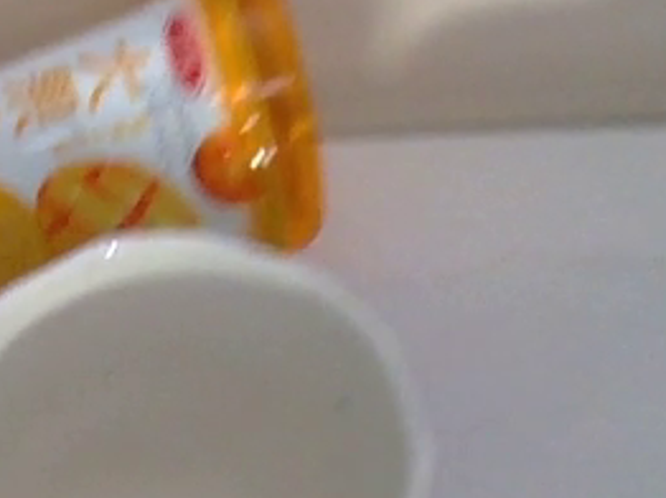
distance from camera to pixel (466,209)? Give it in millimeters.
378 millimetres.
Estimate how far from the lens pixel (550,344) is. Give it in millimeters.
346 millimetres.
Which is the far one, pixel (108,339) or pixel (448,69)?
Pixel (448,69).
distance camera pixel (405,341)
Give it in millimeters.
334 millimetres.
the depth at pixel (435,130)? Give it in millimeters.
425 millimetres.
